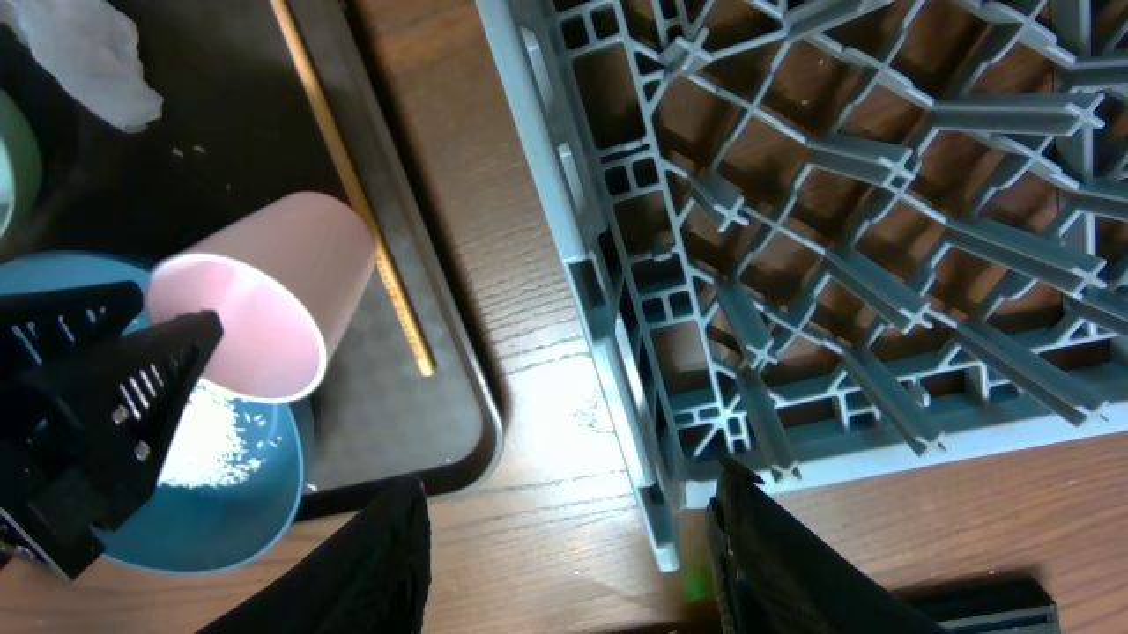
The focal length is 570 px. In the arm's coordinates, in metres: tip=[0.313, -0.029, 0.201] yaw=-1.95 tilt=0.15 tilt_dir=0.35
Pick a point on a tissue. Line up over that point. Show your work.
Tissue: pixel (76, 34)
Where the gripper would land: (591, 312)
Error right in the image: about -0.256 m
Error up in the image: about 0.106 m
Image right, in the arm's axes = (cos(yaw), sin(yaw)) = (cos(-1.95), sin(-1.95)) = (-0.370, -0.929)
Image up, in the arm's axes = (-sin(yaw), cos(yaw)) = (0.929, -0.370)
Move = error right * image right + error up * image up = -0.256 * (-0.370, -0.929) + 0.106 * (0.929, -0.370) = (0.193, 0.199) m
Target = tip + move = (0.313, -0.029) + (0.193, 0.199) = (0.506, 0.170) m
Length of the move = sqrt(0.193^2 + 0.199^2) = 0.277 m
Lined up before moving (within 0.02 m)? 0.277 >= 0.02, so no
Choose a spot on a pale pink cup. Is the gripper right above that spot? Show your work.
Pale pink cup: pixel (275, 272)
Where the gripper would land: (591, 312)
Error right in the image: about -0.124 m
Error up in the image: about 0.009 m
Image right, in the arm's axes = (cos(yaw), sin(yaw)) = (cos(-1.95), sin(-1.95)) = (-0.370, -0.929)
Image up, in the arm's axes = (-sin(yaw), cos(yaw)) = (0.929, -0.370)
Move = error right * image right + error up * image up = -0.124 * (-0.370, -0.929) + 0.009 * (0.929, -0.370) = (0.054, 0.112) m
Target = tip + move = (0.313, -0.029) + (0.054, 0.112) = (0.367, 0.083) m
Length of the move = sqrt(0.054^2 + 0.112^2) = 0.124 m
Lined up (within 0.02 m)? 0.124 >= 0.02, so no
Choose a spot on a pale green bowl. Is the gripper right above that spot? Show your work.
Pale green bowl: pixel (29, 168)
Where the gripper would land: (591, 312)
Error right in the image: about -0.289 m
Error up in the image: about 0.043 m
Image right, in the arm's axes = (cos(yaw), sin(yaw)) = (cos(-1.95), sin(-1.95)) = (-0.370, -0.929)
Image up, in the arm's axes = (-sin(yaw), cos(yaw)) = (0.929, -0.370)
Move = error right * image right + error up * image up = -0.289 * (-0.370, -0.929) + 0.043 * (0.929, -0.370) = (0.147, 0.253) m
Target = tip + move = (0.313, -0.029) + (0.147, 0.253) = (0.460, 0.224) m
Length of the move = sqrt(0.147^2 + 0.253^2) = 0.293 m
Lined up (within 0.02 m)? 0.293 >= 0.02, so no
